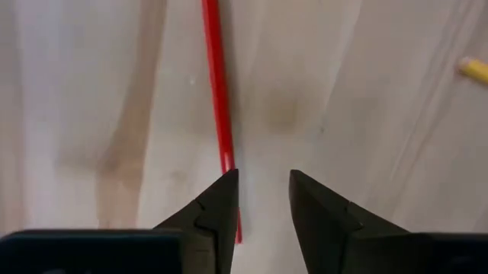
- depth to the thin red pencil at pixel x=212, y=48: 11 centimetres
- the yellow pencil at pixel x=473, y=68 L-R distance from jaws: right: 11 centimetres
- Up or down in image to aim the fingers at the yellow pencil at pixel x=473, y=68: up
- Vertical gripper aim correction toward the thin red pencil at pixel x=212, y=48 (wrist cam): up
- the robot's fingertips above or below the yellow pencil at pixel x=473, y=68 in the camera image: below
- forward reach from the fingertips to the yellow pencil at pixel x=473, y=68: 4 centimetres
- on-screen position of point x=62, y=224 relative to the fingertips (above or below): below
